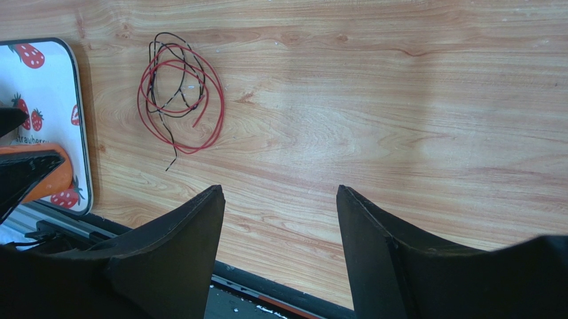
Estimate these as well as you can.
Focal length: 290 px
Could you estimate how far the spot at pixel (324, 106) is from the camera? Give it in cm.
26.3 centimetres.
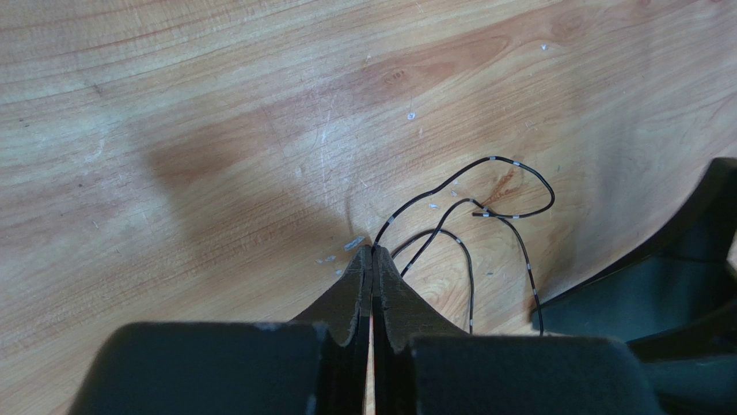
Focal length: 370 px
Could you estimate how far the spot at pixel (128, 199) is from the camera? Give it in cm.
11.1 centimetres.
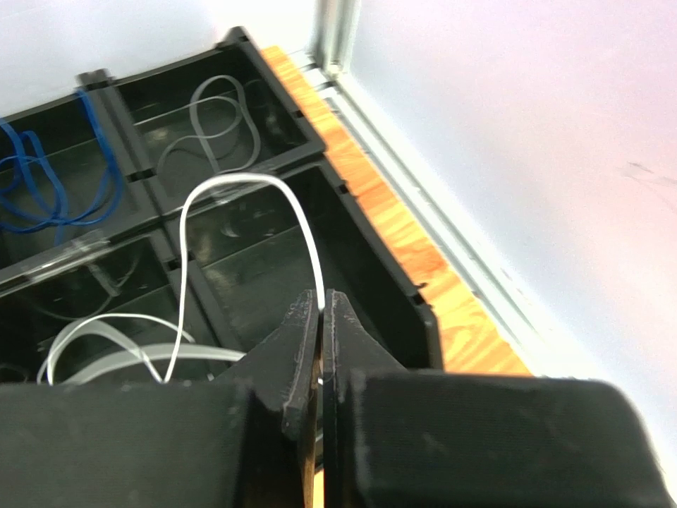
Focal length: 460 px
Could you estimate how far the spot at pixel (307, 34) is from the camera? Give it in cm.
48.2 centimetres.
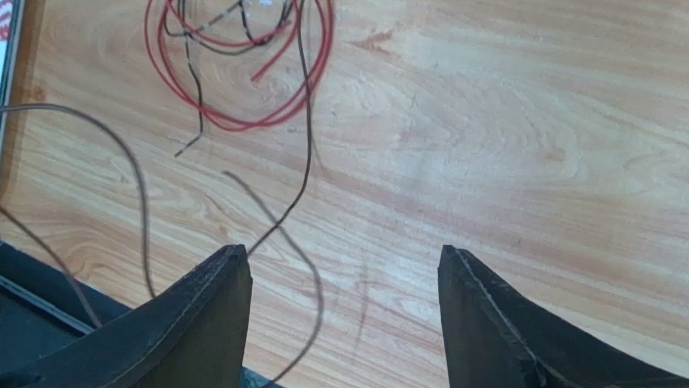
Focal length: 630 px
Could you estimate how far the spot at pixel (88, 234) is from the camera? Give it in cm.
43.4 centimetres.
